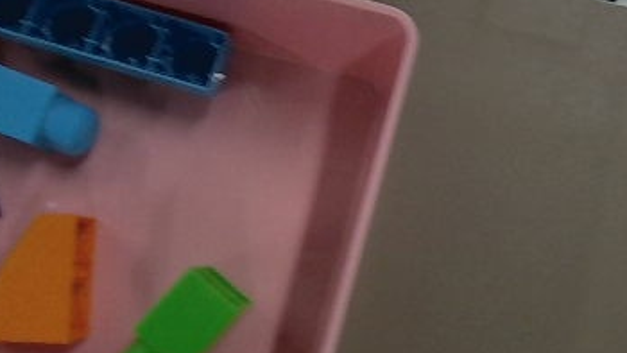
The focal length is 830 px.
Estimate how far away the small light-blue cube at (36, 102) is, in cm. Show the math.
Actual size ~ 3.1 cm
Edge pixels: (22, 140), (44, 81)
Size in pixels = sqrt((44 - 22)**2 + (140 - 81)**2) = 63 px
Depth = focal length * actual size / size in pixels = 830 * 3.1 / 63 = 40.8 cm
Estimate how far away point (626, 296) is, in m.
0.46
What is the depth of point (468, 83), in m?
0.46
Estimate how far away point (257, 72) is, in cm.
45.3
